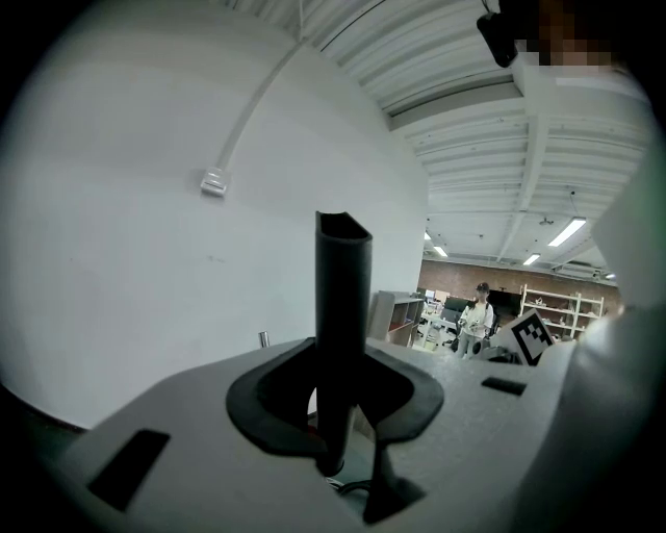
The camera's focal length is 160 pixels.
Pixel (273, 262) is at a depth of 0.64 m.
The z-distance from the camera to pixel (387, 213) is 1.19 m.
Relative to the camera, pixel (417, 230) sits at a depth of 1.65 m.
